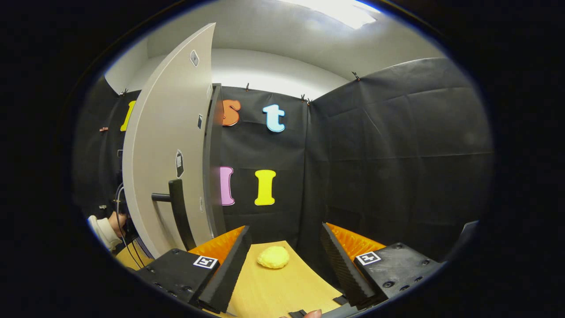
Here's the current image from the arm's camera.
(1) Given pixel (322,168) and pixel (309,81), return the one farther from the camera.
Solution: pixel (309,81)
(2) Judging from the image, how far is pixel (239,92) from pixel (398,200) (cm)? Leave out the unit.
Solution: 119.9
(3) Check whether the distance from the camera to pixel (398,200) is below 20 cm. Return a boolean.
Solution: False
